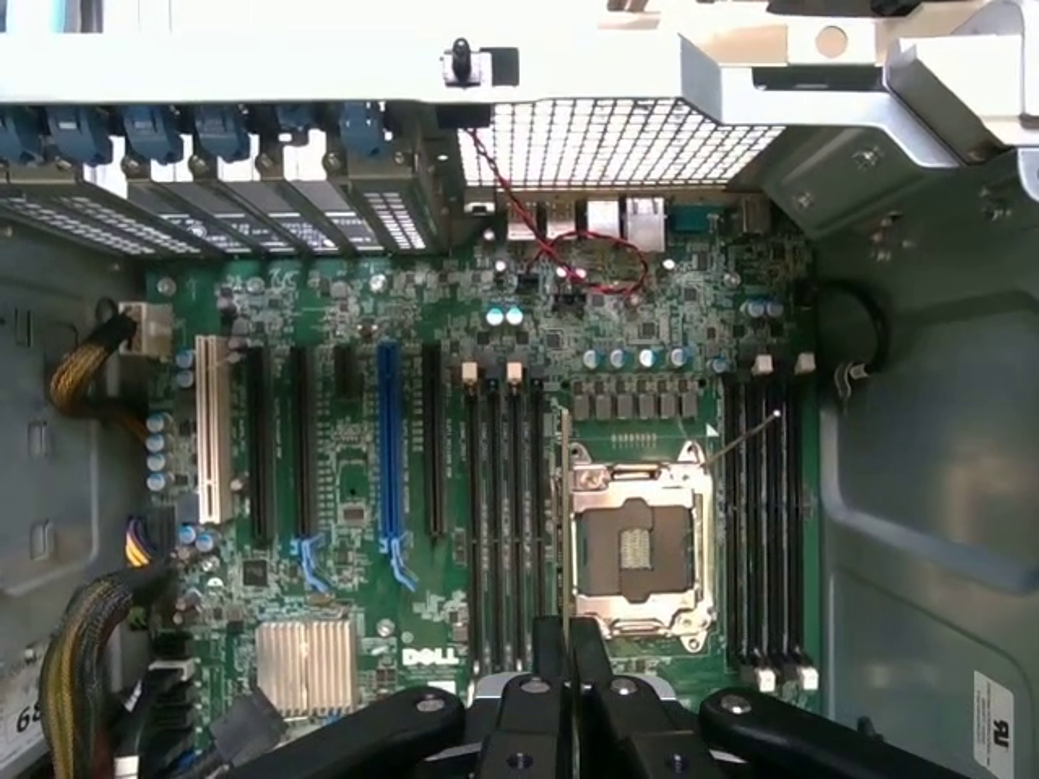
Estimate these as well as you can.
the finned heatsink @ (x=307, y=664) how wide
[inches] Approximately 1.8 in.
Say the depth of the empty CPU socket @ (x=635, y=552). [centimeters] Approximately 31.0 cm.
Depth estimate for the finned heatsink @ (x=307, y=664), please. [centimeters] Approximately 30.1 cm.
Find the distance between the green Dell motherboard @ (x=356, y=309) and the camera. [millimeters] Approximately 308 mm.
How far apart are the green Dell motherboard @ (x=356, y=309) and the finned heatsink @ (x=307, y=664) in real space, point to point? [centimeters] Approximately 17.1 cm.
